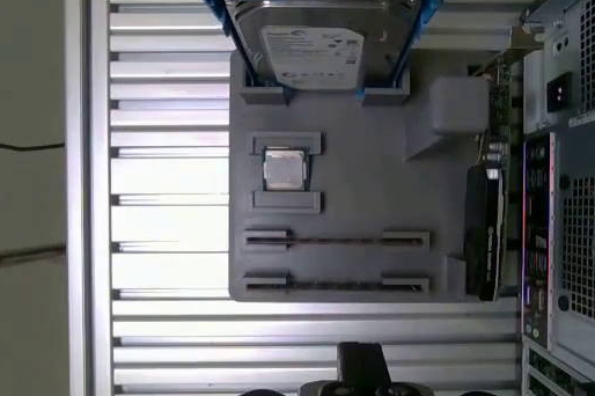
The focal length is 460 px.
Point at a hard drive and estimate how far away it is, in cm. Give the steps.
Pixel: (318, 28)
Edges: (222, 20), (419, 30)
Span in pixels = √((419 − 222)² + (30 − 20)²) = 197 px
Physical span ≈ 10.8 cm
Depth = focal length × physical span ÷ span in pixels = 460 × 10.8 ÷ 197 = 25.2 cm
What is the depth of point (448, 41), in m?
0.377
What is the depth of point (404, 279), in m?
0.355
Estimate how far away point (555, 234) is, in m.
0.318
